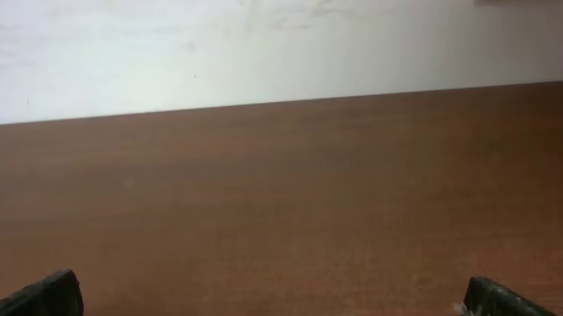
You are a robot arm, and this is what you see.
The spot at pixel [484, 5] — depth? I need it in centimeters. 56.9 cm
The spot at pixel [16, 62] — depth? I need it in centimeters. 56.7 cm
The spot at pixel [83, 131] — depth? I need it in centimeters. 57.4 cm
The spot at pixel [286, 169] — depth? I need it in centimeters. 45.5 cm
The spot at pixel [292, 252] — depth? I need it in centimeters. 34.2 cm
